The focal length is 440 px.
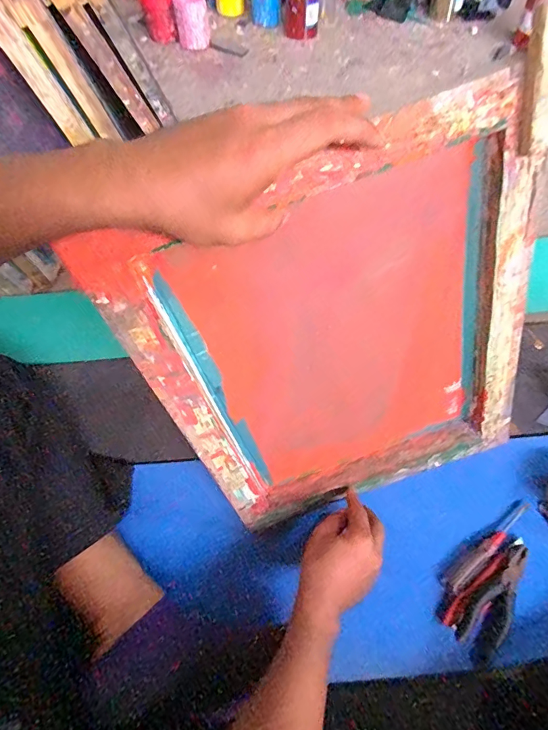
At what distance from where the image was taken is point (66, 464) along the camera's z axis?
2.500ft

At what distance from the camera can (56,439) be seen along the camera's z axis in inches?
30.37

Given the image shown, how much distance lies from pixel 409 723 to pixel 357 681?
66mm

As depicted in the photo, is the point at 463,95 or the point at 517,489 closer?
the point at 463,95

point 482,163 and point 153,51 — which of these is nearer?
point 482,163

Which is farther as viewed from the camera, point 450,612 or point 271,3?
point 271,3

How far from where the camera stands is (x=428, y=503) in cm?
64.6

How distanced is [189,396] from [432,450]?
344mm

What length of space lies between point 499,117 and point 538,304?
0.607m

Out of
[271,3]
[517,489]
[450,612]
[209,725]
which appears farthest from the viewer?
[271,3]

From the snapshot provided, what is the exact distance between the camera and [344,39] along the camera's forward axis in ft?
4.466

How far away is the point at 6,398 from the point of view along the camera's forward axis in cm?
75.1

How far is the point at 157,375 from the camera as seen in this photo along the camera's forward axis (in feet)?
1.333

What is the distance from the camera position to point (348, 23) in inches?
55.21

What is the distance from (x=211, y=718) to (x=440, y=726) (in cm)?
23.7

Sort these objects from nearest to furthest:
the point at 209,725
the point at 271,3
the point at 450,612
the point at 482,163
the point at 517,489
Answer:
1. the point at 482,163
2. the point at 209,725
3. the point at 450,612
4. the point at 517,489
5. the point at 271,3

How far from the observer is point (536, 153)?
0.324 m

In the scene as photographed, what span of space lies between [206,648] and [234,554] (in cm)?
10.6

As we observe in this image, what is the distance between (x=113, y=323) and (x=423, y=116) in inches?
11.17

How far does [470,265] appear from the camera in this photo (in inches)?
16.87

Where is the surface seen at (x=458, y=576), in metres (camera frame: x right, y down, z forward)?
(0.237, 0.270, 0.578)

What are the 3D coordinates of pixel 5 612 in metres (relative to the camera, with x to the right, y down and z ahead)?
(-0.372, 0.342, 0.640)

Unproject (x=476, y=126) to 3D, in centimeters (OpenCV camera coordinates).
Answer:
(14.7, -17.4, 30.4)
